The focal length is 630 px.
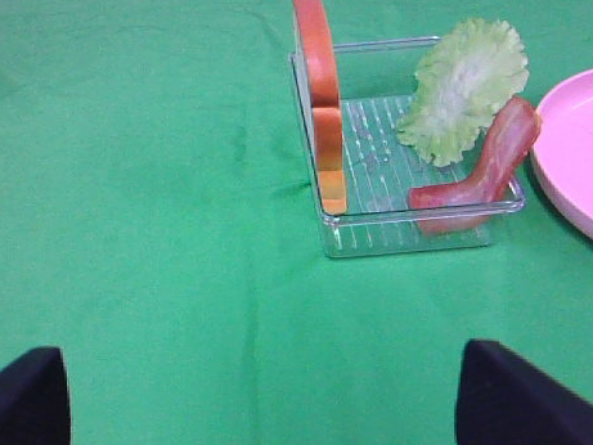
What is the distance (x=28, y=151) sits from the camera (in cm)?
51.0

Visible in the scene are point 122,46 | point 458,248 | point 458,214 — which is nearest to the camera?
point 458,214

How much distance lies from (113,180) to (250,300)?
0.515 feet

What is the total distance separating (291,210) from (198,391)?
0.512 ft

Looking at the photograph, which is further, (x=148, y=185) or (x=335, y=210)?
(x=148, y=185)

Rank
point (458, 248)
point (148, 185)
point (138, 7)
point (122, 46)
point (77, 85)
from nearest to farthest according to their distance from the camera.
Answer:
1. point (458, 248)
2. point (148, 185)
3. point (77, 85)
4. point (122, 46)
5. point (138, 7)

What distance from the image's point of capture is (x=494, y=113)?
0.452 metres

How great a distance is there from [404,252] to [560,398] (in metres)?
0.351

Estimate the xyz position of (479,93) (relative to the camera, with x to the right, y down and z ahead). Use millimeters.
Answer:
(133, -95, 476)

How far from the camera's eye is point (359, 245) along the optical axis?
1.445 feet

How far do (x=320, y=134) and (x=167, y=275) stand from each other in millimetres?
142

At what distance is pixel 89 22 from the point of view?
0.634 m

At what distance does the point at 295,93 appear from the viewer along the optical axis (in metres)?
0.516

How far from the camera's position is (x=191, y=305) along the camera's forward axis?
0.418 meters

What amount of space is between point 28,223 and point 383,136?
0.286m

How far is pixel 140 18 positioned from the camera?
0.640m

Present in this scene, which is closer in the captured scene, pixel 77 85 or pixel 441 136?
pixel 441 136

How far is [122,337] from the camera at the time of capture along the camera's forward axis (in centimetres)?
40.1

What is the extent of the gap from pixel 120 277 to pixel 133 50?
268mm

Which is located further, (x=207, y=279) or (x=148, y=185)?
(x=148, y=185)

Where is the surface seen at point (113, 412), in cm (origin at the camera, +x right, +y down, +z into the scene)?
(-10.7, 11.1, 36.9)

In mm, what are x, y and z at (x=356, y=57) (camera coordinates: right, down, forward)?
(50, -138, 534)

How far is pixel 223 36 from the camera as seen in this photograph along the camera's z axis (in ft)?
2.038
